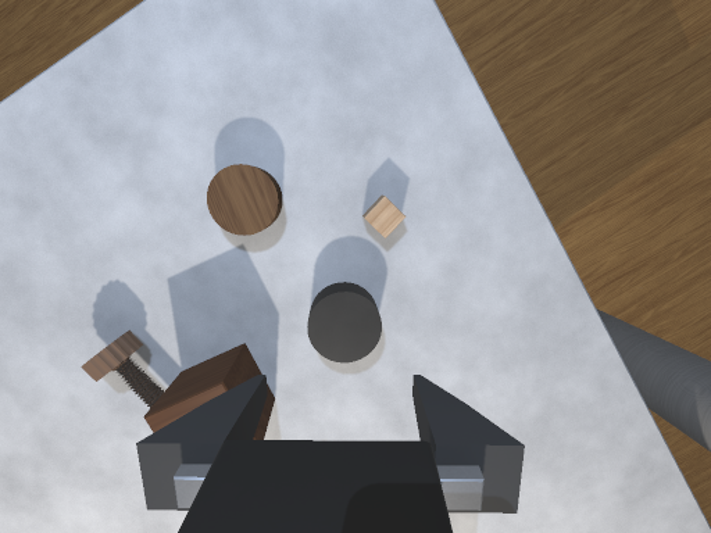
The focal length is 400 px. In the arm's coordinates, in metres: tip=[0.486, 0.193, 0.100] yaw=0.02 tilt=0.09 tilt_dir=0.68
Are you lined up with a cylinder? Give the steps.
Cylinder: at (343, 322)
Where the gripper would land: (337, 303)
Offset right in the picture ≈ 0.004 m
Offset up in the picture ≈ -0.015 m
Picture right, in the arm's axes = (cos(yaw), sin(yaw)) = (cos(0.02), sin(0.02)) = (1.000, 0.020)
Picture up, in the arm's axes = (-sin(yaw), cos(yaw)) = (-0.020, 1.000)
Move = offset right · picture right + offset up · picture up = 0.004 · (1.000, 0.020) + (-0.015) · (-0.020, 1.000) = (0.004, -0.015) m
New position = tip + move = (0.486, 0.193) + (0.004, -0.015) = (0.490, 0.178) m
Distance to move = √(0.004² + (-0.015)²) = 0.016 m
Lined up (within 0.02 m)? 0.016 < 0.02, so yes
